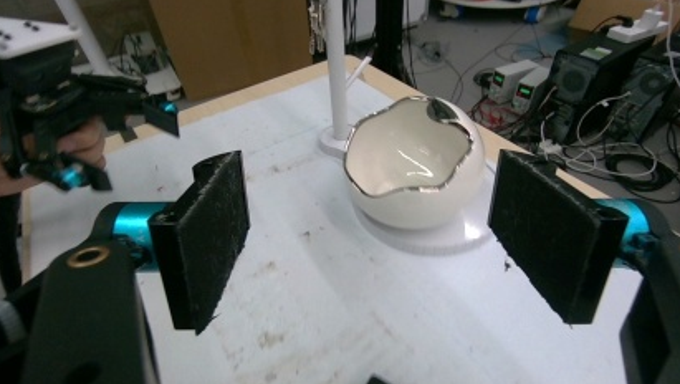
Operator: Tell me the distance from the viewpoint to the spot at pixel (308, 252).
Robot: 36.5cm
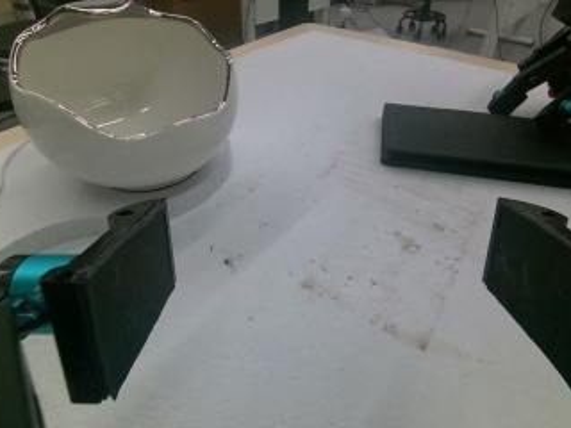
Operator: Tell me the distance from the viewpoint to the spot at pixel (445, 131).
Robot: 34.1cm
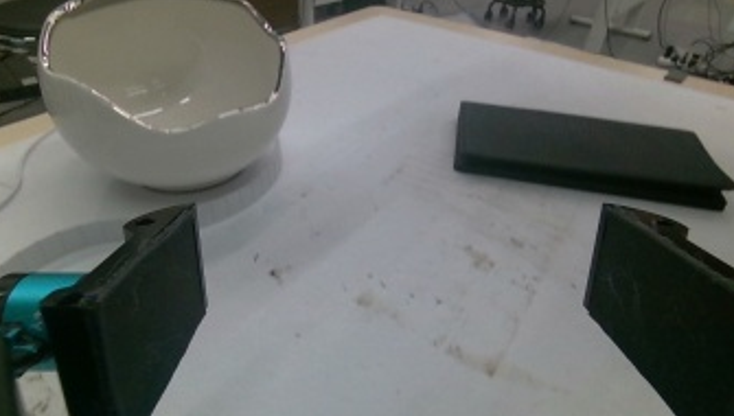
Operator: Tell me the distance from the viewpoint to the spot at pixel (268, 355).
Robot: 21.1cm
